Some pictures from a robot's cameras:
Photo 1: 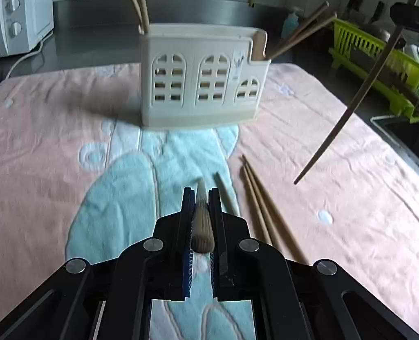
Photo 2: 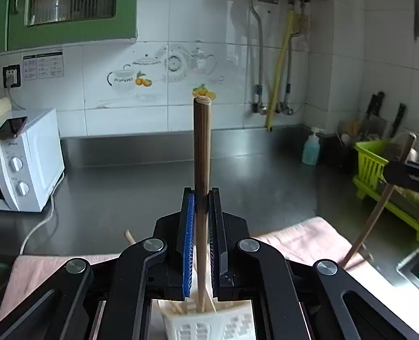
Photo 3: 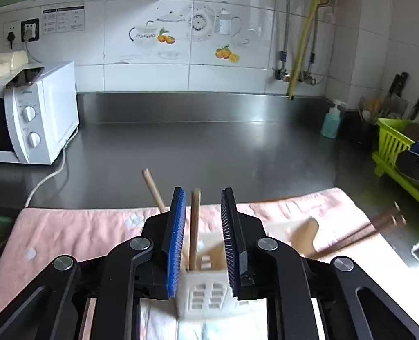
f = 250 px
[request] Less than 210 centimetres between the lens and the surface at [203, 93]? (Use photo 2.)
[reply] Yes.
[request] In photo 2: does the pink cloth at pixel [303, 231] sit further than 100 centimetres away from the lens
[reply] No.
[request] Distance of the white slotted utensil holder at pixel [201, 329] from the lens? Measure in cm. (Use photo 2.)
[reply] 28.7
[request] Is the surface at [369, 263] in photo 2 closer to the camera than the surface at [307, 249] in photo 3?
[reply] No.
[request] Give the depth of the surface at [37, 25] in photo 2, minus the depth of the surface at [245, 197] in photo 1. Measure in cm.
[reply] 14.6
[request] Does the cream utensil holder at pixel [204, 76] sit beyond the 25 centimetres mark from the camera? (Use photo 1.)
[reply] Yes.
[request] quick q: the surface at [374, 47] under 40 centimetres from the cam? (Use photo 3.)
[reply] No.
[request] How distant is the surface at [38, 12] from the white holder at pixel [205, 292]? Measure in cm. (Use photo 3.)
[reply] 102.8
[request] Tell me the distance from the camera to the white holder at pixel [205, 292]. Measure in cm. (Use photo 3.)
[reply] 27.8
